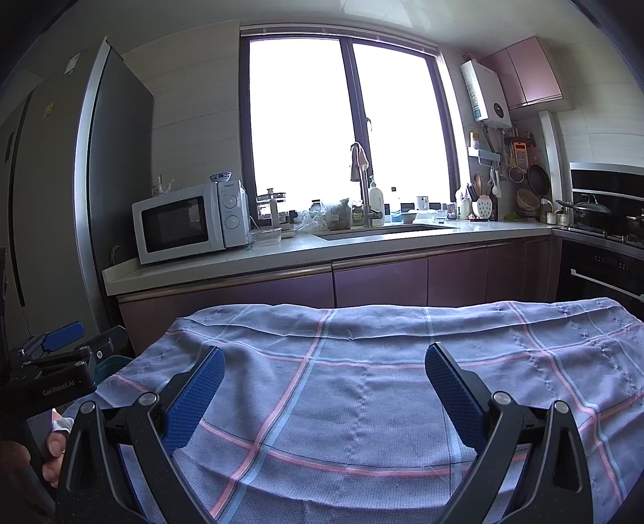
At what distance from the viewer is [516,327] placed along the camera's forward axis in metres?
0.295

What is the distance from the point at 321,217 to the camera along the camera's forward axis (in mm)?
1221

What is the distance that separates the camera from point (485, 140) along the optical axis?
1334mm

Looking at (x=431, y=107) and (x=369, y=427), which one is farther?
(x=431, y=107)

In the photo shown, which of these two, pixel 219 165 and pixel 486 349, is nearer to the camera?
pixel 486 349

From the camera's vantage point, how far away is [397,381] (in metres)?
0.259

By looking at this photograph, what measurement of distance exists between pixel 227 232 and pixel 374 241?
519 mm

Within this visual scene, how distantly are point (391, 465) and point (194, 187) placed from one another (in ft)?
3.046

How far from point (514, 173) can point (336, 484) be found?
2211 mm

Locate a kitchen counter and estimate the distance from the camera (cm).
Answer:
(282, 254), 69.5 cm

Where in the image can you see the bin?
(109,365)

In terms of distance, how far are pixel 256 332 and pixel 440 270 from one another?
2.294 ft

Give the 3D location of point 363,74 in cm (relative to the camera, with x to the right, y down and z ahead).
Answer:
(27.0, -138.4, 122.9)

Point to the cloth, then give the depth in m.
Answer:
(382, 383), 0.260 m

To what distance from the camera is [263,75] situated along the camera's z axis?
1.114m

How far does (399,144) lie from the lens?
1409 mm

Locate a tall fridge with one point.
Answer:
[60, 202]

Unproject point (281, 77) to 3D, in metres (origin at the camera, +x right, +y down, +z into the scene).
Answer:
(-0.264, -1.256, 1.140)

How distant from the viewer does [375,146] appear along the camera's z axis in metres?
1.378

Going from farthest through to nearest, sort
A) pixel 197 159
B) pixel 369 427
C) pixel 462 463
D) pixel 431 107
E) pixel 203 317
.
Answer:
pixel 431 107 > pixel 197 159 > pixel 203 317 > pixel 369 427 > pixel 462 463

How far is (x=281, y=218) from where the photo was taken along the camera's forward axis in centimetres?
111.2
